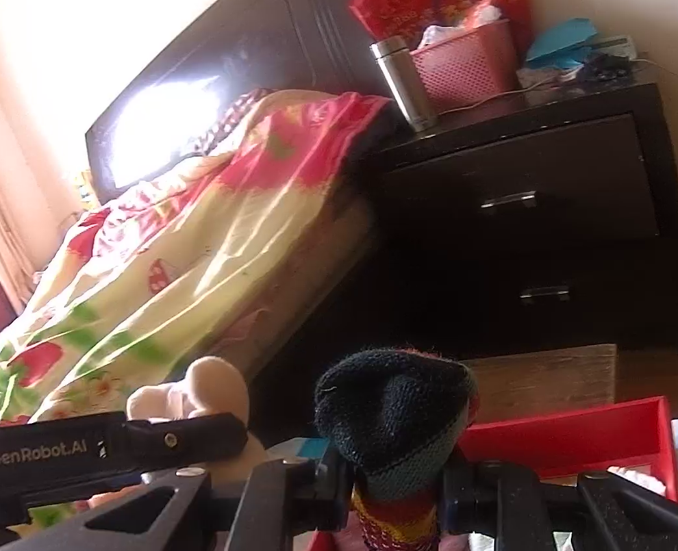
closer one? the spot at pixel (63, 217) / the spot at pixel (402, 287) the spot at pixel (402, 287)
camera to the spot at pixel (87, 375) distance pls about 21.8 inches
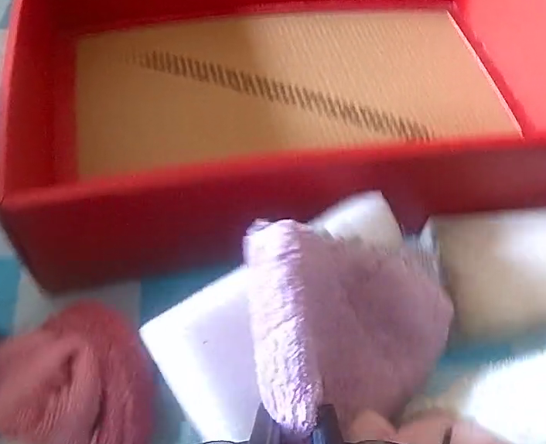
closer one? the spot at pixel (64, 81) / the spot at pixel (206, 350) the spot at pixel (206, 350)
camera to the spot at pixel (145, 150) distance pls about 11.2 inches
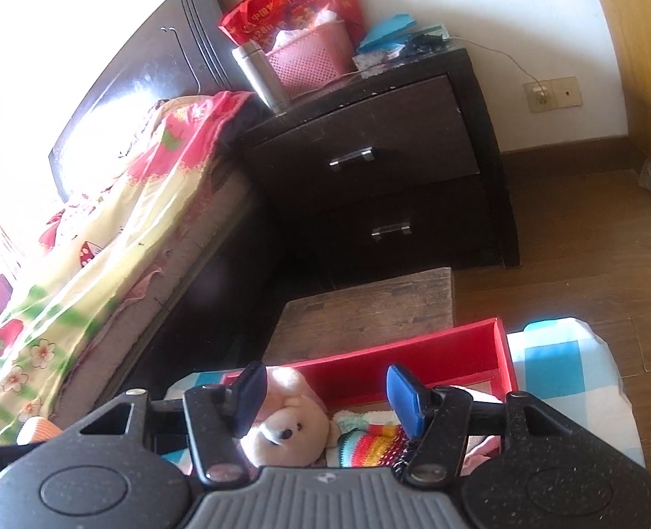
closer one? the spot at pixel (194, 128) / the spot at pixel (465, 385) the spot at pixel (465, 385)
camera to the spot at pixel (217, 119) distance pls about 28.8 inches
